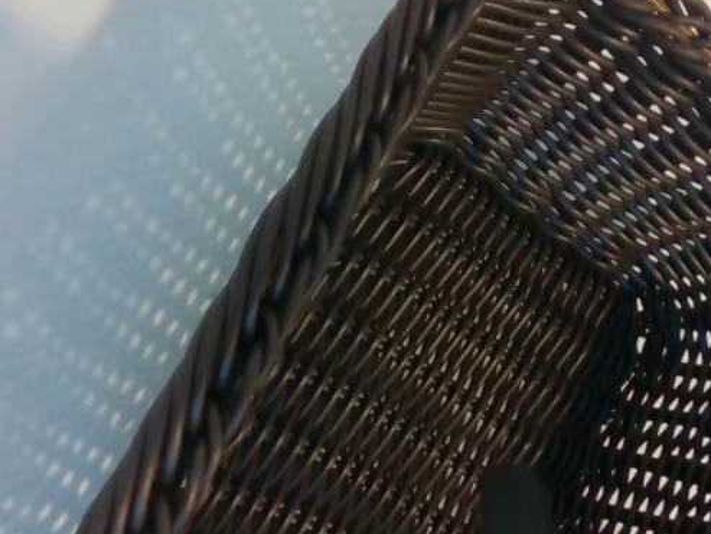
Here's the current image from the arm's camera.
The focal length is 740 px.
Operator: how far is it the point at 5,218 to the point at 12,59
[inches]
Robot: approximately 1.4 inches
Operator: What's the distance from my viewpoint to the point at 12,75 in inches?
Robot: approximately 6.5 inches
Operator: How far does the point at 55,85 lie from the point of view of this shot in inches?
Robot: approximately 6.7 inches
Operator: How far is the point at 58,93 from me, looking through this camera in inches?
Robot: approximately 6.7 inches
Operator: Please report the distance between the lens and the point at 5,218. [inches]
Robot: approximately 6.6 inches
